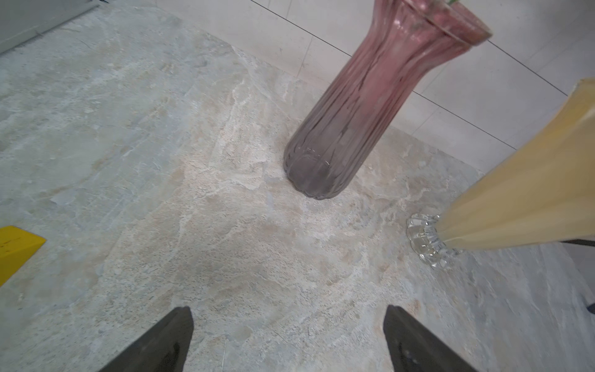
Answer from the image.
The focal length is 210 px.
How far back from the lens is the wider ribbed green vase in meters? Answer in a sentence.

I can't tell, because I don't see any wider ribbed green vase.

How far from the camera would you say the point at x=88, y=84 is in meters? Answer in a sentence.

It's about 0.256m away.

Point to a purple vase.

x=354, y=112

